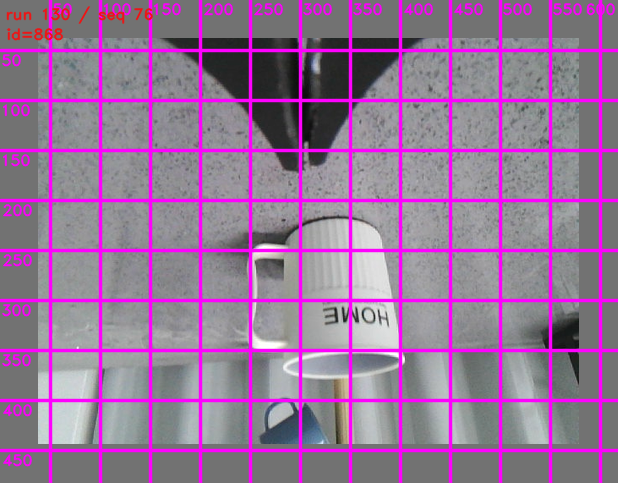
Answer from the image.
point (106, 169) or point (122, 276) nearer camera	point (106, 169)
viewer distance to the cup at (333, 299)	26 centimeters
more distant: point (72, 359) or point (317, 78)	point (72, 359)
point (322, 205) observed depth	28 centimeters
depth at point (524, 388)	63 centimeters
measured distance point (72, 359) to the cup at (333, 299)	51 centimeters
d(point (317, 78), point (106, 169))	20 centimeters
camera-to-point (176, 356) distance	62 centimeters
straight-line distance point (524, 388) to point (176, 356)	53 centimeters
